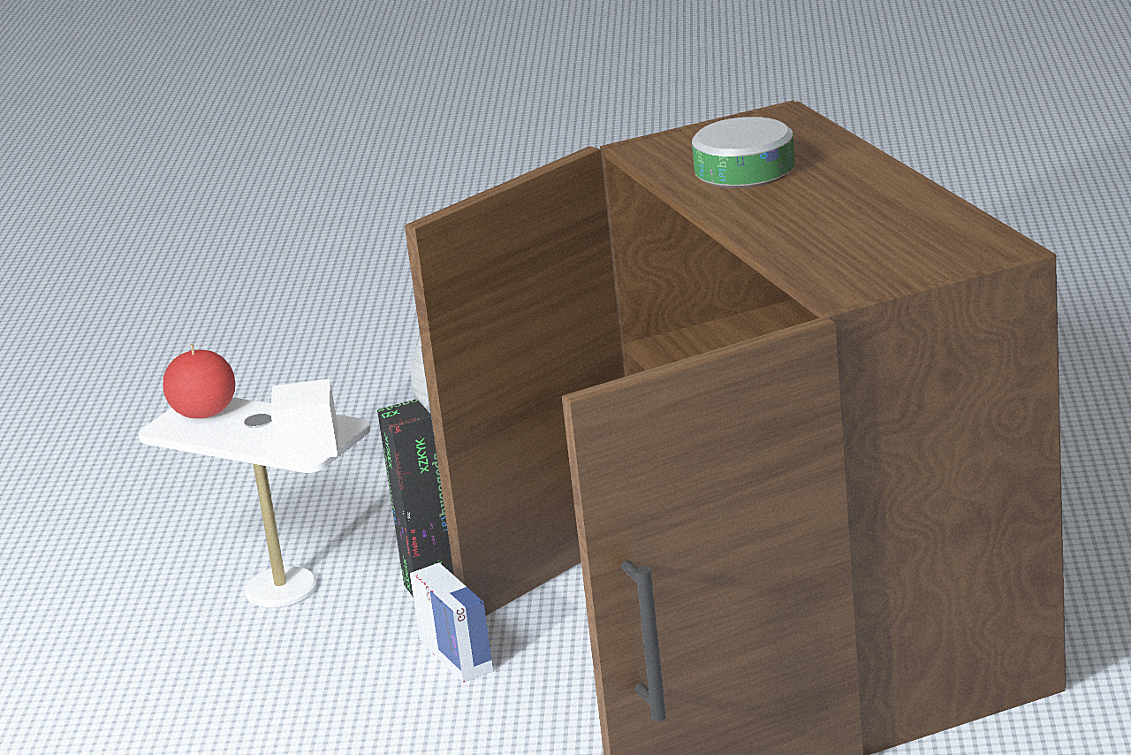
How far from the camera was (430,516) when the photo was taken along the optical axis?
2.268 meters

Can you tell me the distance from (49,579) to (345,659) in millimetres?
362

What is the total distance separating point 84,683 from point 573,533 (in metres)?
0.461

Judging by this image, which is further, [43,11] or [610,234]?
[43,11]

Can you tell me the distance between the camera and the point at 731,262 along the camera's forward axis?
7.560ft

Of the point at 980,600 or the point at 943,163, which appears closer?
the point at 980,600

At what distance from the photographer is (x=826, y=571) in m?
1.909

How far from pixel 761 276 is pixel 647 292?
4.52 inches

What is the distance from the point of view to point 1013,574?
1.994 metres

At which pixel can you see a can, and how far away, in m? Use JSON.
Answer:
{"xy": [743, 152], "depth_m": 2.076}

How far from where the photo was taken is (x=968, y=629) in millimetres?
1998

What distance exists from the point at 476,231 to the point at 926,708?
0.548m

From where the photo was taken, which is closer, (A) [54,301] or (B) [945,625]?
(B) [945,625]

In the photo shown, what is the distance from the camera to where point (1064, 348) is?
8.670 feet

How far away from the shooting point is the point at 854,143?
2160 millimetres

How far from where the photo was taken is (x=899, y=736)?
201.1 centimetres

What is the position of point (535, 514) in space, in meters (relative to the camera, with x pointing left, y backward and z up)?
(0.028, -2.274, -0.124)

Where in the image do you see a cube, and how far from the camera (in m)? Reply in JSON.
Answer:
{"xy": [304, 421], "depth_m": 2.189}

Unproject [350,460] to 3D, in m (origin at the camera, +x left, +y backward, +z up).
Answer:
(0.221, -2.581, -0.085)
